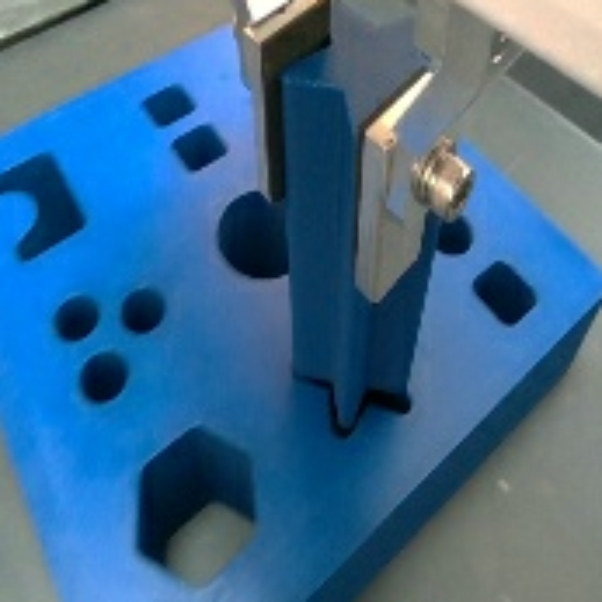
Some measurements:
Say which is nearer to the lens: point column 123, row 12 or point column 391, row 506. Answer: point column 391, row 506
So how far away from us is point column 40, row 301 in this picture in inches? A rough figure will do. Answer: ~9 inches
What depth does the camera see point column 415, row 568 at in inches? A rough figure will do. Answer: ~9 inches
Which is at less depth: point column 36, row 1 or point column 57, row 113? Answer: point column 57, row 113
Estimate how far from the lens point column 523, row 123 is. (in inches) A rough figure will do. Answer: ~14 inches
What is the Euclidean distance between point column 40, row 301 and point column 523, row 123 in inches? A rough figure will do. Answer: ~12 inches
